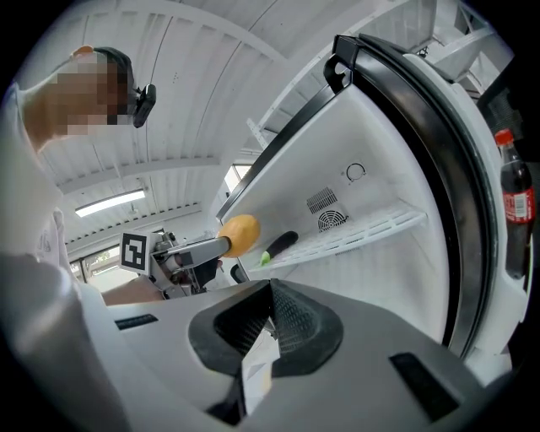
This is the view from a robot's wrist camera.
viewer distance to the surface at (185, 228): 120.4 in
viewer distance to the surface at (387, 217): 5.9 in
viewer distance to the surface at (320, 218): 14.0 in
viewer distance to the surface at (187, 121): 50.5 in
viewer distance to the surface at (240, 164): 194.0 in
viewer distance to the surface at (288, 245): 14.1 in
